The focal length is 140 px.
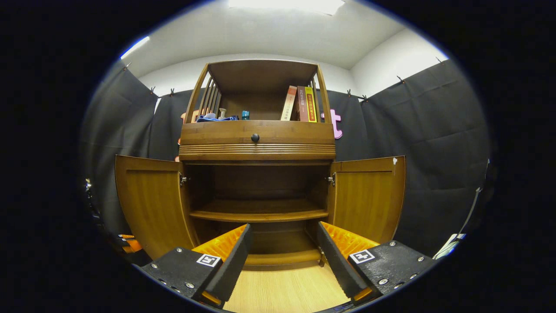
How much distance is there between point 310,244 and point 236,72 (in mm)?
1180

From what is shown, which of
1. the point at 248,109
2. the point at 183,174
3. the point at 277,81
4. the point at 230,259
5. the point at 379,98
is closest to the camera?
the point at 230,259

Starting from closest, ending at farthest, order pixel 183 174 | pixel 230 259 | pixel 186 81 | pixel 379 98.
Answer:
pixel 230 259
pixel 183 174
pixel 379 98
pixel 186 81

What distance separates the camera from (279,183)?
86.0 centimetres

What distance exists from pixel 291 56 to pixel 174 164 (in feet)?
8.938

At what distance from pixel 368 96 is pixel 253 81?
1.267 meters

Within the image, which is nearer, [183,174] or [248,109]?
[183,174]

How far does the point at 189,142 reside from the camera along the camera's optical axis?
40.8 centimetres

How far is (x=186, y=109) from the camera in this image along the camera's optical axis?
2.854 feet

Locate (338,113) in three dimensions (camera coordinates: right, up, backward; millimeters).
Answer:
(527, 468, -1092)

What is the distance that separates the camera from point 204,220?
0.539 metres

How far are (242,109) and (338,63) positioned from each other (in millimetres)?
2452

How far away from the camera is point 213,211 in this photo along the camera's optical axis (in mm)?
497

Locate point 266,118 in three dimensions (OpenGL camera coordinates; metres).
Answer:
(-0.079, 0.302, -0.869)

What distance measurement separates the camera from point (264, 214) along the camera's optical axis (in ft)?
1.661

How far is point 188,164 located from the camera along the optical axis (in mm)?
418

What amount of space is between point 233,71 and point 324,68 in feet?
7.144

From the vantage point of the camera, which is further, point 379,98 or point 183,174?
point 379,98

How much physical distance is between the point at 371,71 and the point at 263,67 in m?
2.005

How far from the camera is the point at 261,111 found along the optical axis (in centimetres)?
86.2

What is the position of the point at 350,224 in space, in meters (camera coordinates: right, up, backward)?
(0.230, -0.237, -0.358)

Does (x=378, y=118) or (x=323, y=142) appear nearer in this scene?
(x=323, y=142)

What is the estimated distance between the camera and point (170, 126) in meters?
0.821
